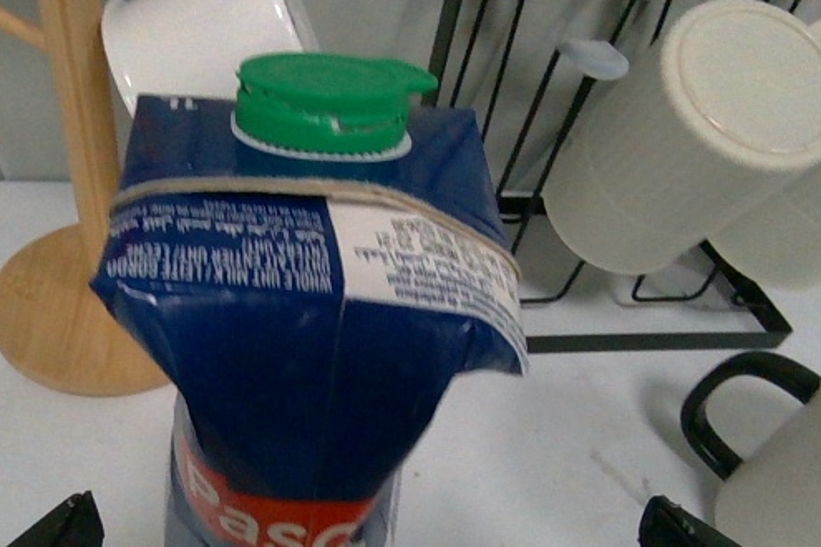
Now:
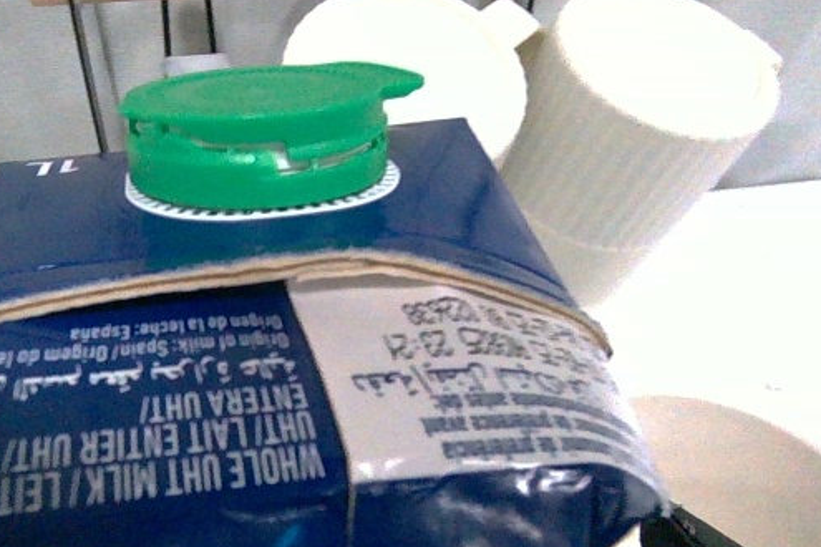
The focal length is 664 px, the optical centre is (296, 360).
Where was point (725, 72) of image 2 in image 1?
out of view
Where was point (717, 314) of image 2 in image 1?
out of view
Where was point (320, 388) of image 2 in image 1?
moved
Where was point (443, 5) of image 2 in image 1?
[788, 24]
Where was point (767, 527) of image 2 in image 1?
out of view
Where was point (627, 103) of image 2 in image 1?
out of view
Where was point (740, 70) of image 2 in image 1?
out of view
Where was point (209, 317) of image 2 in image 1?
moved
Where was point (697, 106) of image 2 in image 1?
out of view
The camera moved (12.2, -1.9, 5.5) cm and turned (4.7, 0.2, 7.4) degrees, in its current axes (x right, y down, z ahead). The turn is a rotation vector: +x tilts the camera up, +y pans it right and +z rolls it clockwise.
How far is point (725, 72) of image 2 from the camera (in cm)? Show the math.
In image 1: out of view, so can't triangulate
Estimated depth ≈ 20.5 cm
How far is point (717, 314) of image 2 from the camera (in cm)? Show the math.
In image 1: out of view, so can't triangulate
Estimated depth ≈ 37.0 cm
